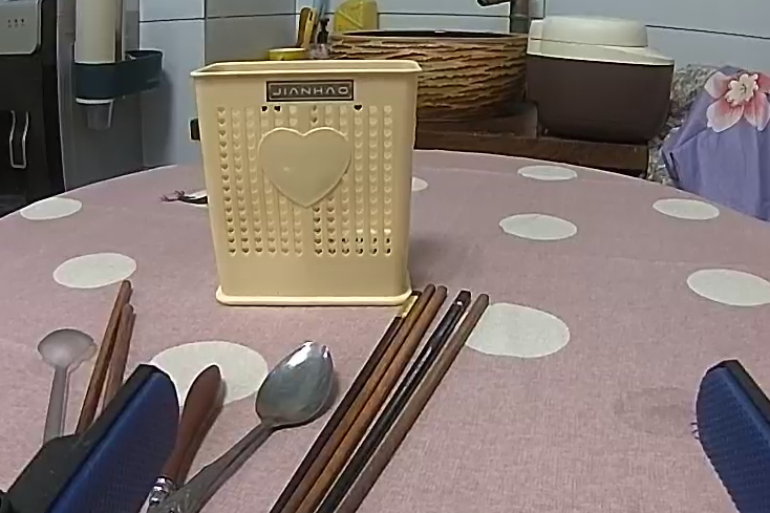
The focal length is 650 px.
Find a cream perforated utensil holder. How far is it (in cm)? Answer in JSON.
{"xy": [312, 184], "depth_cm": 39.9}
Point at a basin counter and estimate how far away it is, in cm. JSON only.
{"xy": [488, 94], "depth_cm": 110.3}
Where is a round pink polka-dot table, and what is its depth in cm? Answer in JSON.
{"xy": [540, 409], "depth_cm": 31.2}
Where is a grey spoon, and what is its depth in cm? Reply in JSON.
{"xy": [60, 378], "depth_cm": 30.9}
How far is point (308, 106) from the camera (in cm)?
38.4
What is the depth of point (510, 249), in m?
0.534
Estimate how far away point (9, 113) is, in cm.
96.9
